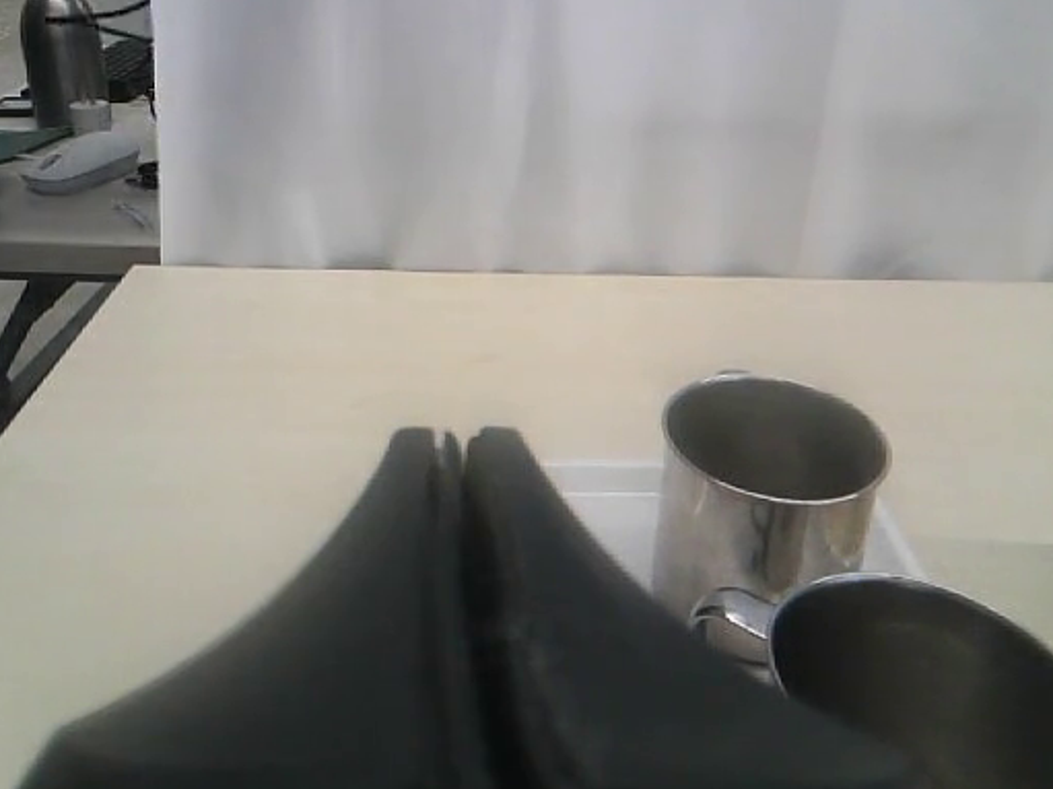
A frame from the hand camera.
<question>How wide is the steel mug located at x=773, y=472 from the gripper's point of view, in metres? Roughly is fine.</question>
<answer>0.07</answer>
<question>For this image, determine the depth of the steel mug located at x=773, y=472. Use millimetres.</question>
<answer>423</answer>
